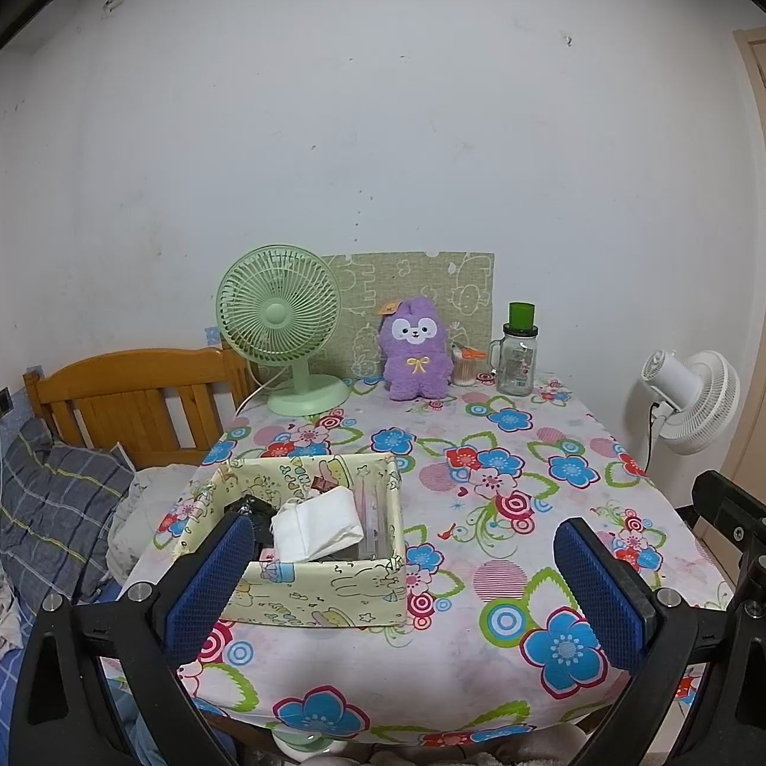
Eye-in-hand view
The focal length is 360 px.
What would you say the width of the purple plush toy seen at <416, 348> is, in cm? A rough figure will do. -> 13 centimeters
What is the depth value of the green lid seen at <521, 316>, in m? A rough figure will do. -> 0.66 meters
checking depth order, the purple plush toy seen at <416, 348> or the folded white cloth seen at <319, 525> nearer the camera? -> the folded white cloth
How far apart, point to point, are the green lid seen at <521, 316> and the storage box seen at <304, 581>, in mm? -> 606 millimeters
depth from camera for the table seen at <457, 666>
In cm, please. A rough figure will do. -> 25 centimeters
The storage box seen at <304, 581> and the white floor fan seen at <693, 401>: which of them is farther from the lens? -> the white floor fan
